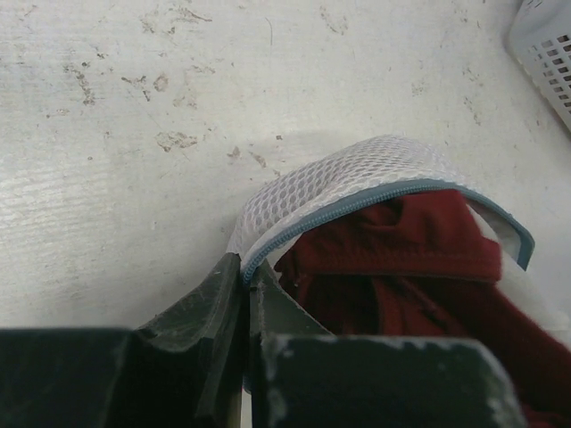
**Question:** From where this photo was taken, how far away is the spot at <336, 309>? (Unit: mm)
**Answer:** approximately 164 mm

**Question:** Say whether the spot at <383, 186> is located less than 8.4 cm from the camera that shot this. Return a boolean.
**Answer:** false

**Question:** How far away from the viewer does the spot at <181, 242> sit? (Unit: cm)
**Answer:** approximately 20.2 cm

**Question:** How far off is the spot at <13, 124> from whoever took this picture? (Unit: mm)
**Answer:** approximately 167 mm

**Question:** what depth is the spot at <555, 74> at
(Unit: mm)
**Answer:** approximately 377 mm

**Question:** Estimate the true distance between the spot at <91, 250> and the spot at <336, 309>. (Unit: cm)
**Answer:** approximately 11.8 cm

